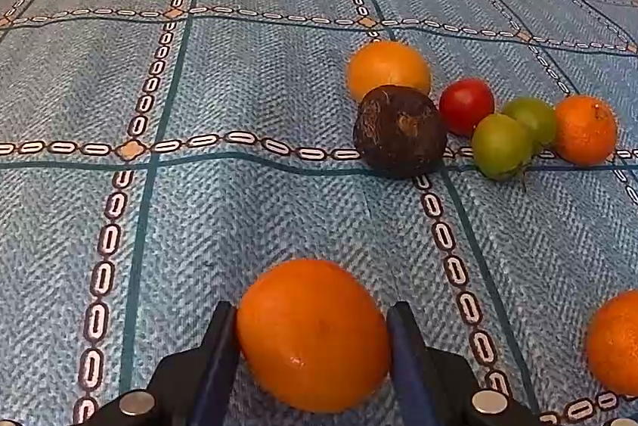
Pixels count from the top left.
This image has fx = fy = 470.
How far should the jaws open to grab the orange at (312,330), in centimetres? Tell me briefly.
The orange at (312,330): about 3.5 centimetres.
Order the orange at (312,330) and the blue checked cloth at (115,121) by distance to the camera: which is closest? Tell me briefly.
The orange is nearer.
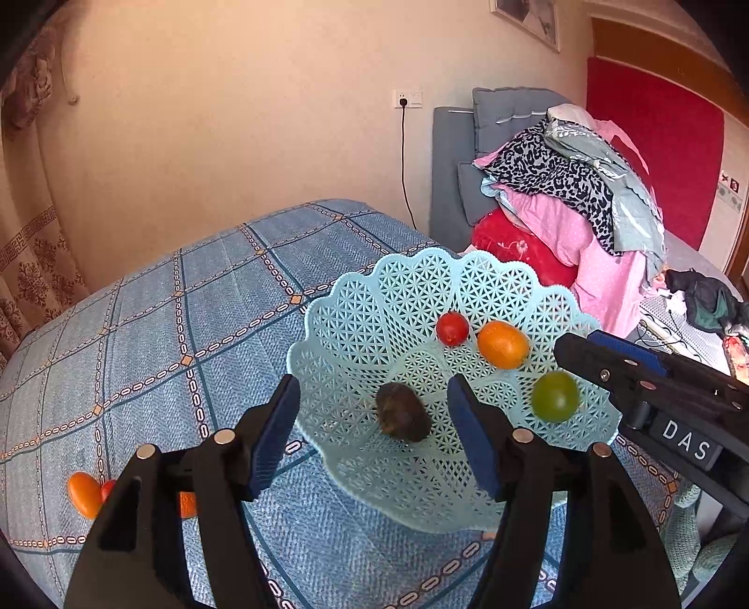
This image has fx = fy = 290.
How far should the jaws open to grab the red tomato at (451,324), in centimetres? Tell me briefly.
The red tomato at (451,324): about 2.8 centimetres.
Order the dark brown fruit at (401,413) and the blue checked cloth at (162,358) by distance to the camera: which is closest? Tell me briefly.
The dark brown fruit is nearer.
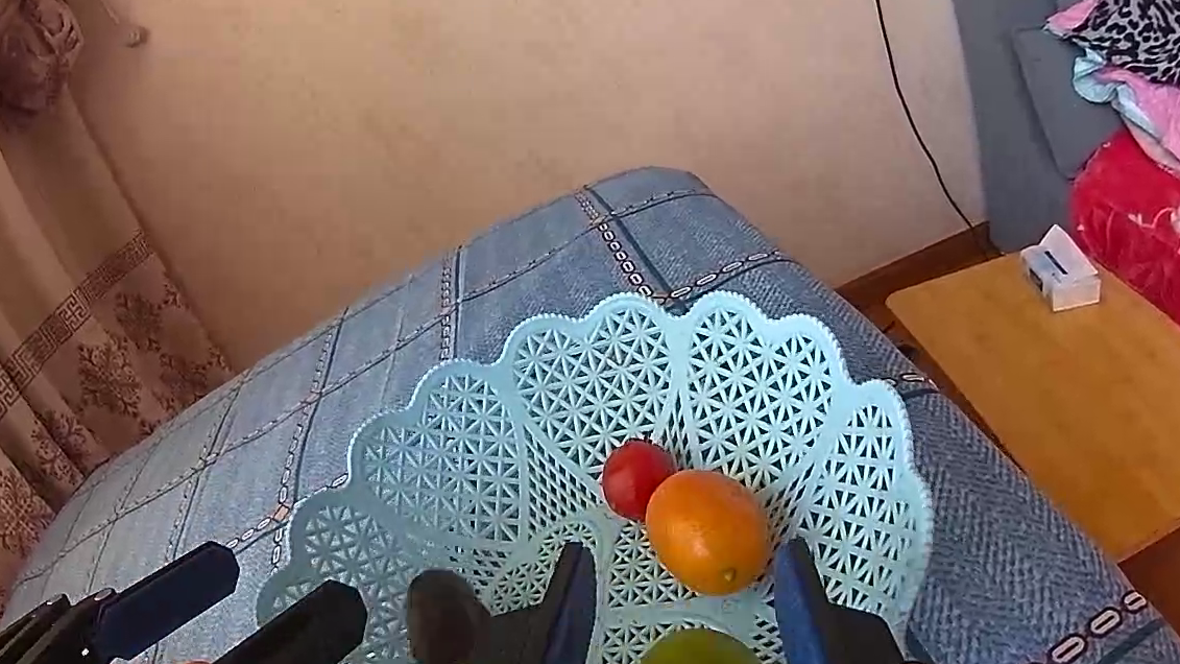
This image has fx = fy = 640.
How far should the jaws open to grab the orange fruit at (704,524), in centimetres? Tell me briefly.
The orange fruit at (704,524): about 4.1 centimetres.
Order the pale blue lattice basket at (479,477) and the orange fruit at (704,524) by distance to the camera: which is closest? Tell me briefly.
The orange fruit is nearer.
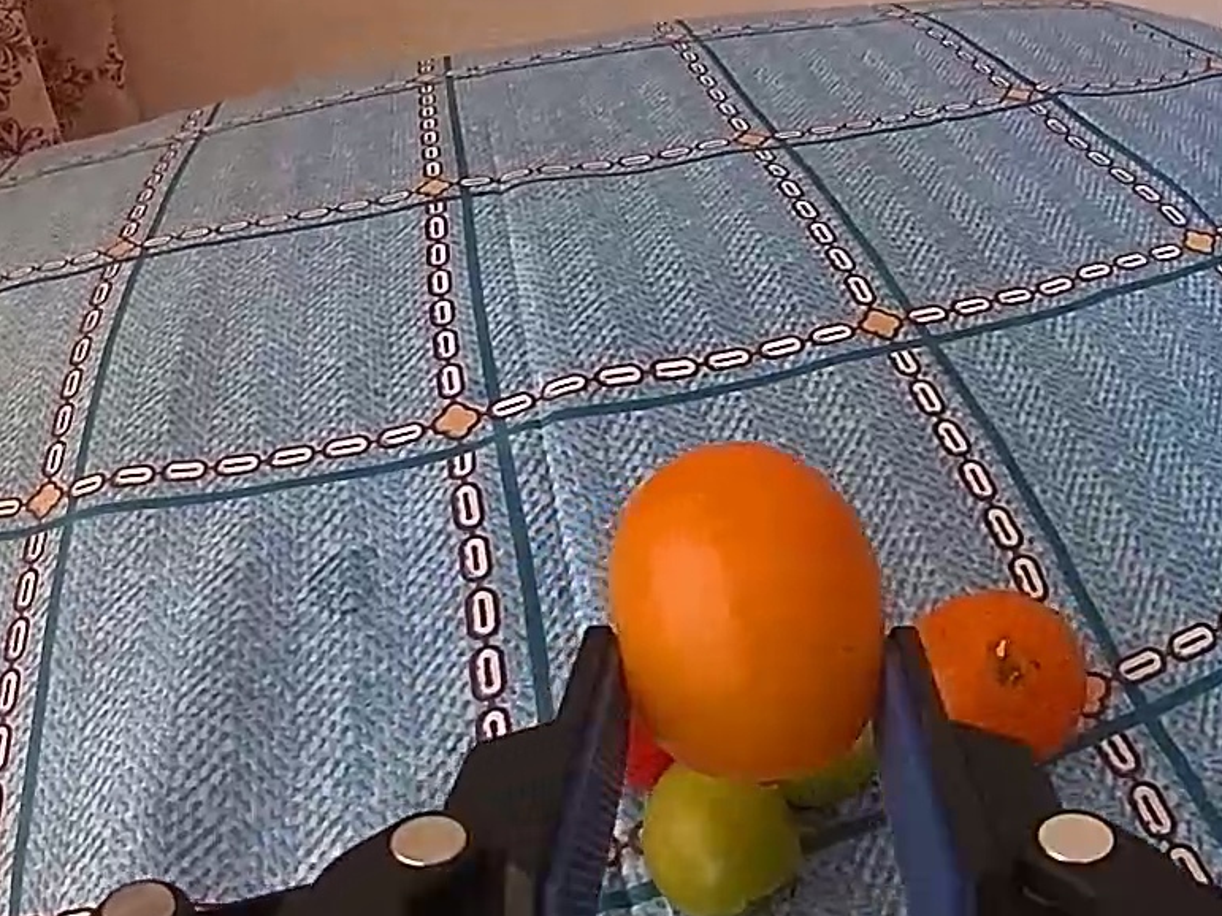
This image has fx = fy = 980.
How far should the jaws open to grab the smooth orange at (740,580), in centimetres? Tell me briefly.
The smooth orange at (740,580): about 3.2 centimetres.
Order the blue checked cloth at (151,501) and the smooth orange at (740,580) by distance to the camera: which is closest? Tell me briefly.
The smooth orange is nearer.
